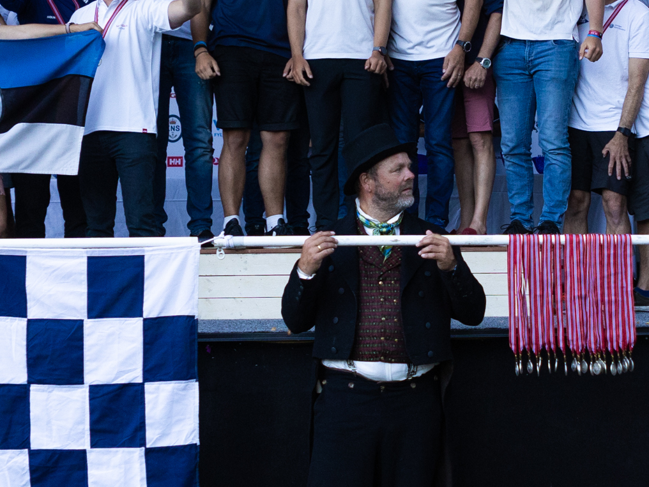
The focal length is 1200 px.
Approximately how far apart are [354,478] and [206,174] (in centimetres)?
244

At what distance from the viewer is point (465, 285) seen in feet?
14.4

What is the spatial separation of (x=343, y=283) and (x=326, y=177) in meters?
1.72

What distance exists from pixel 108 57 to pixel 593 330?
2836 mm

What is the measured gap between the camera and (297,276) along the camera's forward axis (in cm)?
439

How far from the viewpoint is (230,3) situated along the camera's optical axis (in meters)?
6.34

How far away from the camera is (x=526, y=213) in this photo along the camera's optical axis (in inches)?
242

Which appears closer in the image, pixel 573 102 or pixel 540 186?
pixel 573 102

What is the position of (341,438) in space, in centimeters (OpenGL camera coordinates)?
(7, -73, -449)

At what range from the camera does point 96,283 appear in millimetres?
4578

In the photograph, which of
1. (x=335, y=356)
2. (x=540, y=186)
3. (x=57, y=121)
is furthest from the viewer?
(x=540, y=186)

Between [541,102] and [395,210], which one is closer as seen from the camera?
[395,210]

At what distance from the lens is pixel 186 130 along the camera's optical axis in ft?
21.2

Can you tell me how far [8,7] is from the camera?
6393 millimetres

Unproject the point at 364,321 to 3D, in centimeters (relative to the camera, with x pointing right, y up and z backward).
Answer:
(15, -29, -449)

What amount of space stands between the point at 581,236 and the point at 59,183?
9.64 feet

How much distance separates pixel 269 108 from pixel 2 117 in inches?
55.1

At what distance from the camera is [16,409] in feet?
15.1

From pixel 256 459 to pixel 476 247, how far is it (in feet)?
4.72

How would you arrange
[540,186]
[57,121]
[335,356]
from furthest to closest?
[540,186]
[57,121]
[335,356]

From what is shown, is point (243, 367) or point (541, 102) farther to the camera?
point (541, 102)

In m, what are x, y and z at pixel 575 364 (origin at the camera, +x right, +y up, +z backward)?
(0.96, -0.46, -4.52)

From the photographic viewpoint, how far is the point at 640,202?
6215 millimetres
